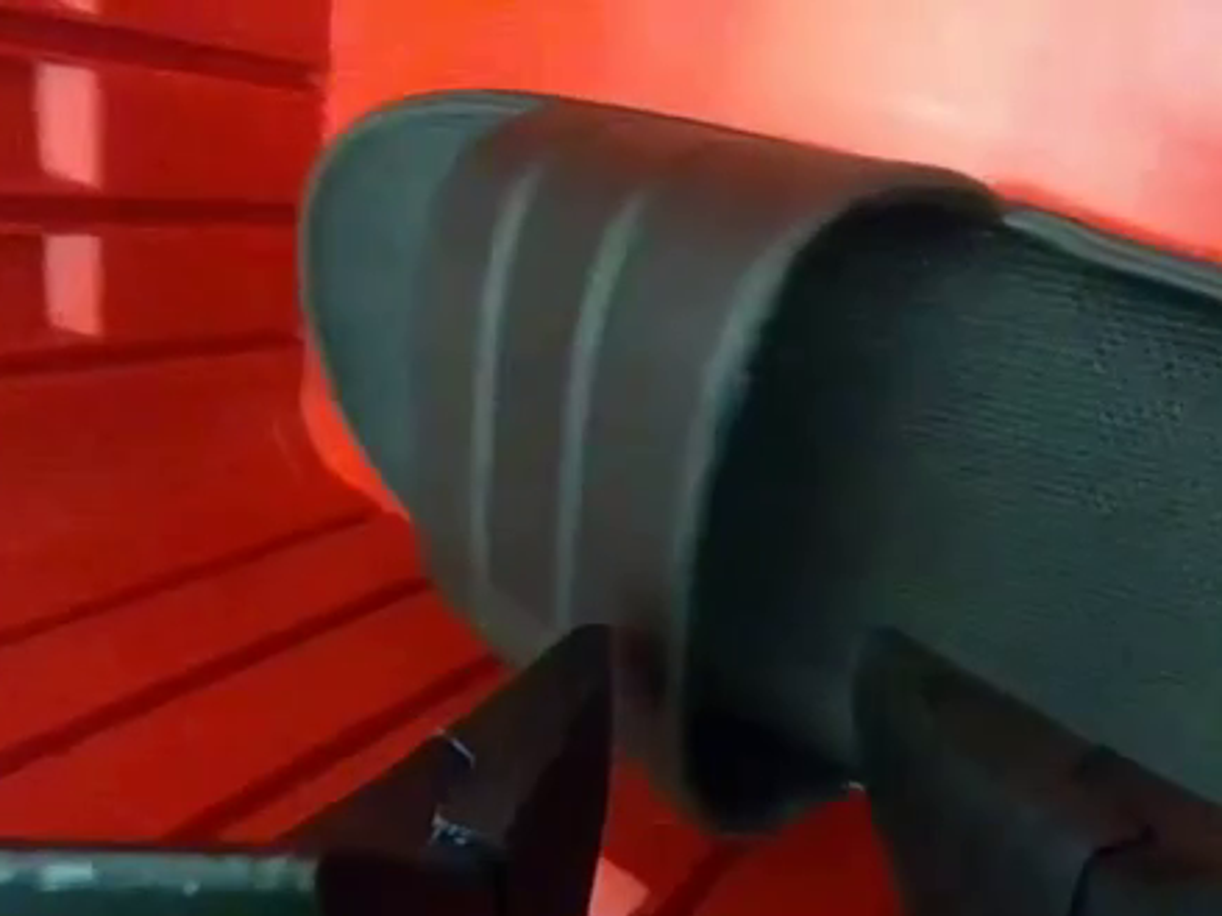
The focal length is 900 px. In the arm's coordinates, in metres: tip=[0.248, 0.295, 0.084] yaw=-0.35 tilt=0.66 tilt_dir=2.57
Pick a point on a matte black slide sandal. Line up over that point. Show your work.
Matte black slide sandal: pixel (928, 477)
Where the gripper would land: (841, 608)
Gap right in the image ≈ 0.009 m
Gap up in the image ≈ 0.019 m
Image right, in the arm's axes = (cos(yaw), sin(yaw)) = (cos(-0.35), sin(-0.35)) = (0.939, -0.343)
Image up, in the arm's axes = (-sin(yaw), cos(yaw)) = (0.343, 0.939)
Move = gap right × image right + gap up × image up = 0.009 × (0.939, -0.343) + 0.019 × (0.343, 0.939) = (0.015, 0.015) m
Target = tip + move = (0.248, 0.295) + (0.015, 0.015) = (0.263, 0.310) m
Distance to move = √(0.015² + 0.015²) = 0.021 m
Lined up before the move (within 0.02 m)? 0.021 ≥ 0.02, so no
